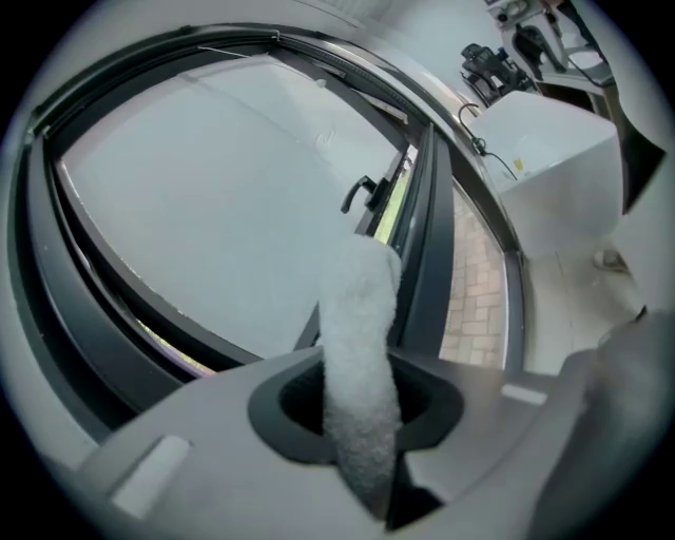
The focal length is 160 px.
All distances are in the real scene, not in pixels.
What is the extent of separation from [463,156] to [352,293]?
743 millimetres

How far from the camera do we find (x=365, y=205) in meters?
0.302

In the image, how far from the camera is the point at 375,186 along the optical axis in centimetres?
30.8

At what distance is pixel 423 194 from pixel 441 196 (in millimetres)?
55

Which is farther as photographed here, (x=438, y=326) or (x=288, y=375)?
(x=438, y=326)

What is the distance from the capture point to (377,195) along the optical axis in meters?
0.302

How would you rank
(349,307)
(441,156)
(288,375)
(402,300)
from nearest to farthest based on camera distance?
1. (288,375)
2. (349,307)
3. (402,300)
4. (441,156)

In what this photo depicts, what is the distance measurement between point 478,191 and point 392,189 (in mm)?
566

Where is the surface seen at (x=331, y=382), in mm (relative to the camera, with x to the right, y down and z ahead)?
(-6, 66, 80)

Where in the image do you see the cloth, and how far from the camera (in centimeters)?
[359, 349], 8.4 centimeters

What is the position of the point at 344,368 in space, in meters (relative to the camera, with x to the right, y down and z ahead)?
(0.001, 0.056, 0.080)

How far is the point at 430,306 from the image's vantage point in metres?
0.149

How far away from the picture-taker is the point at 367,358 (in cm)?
8.2

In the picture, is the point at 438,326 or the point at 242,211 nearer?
the point at 438,326

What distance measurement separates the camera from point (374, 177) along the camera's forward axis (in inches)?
14.12

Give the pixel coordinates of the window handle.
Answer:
[371,195]

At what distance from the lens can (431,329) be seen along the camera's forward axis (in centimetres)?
14.4

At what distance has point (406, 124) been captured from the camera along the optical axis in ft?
1.429

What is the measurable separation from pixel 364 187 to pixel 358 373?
326mm
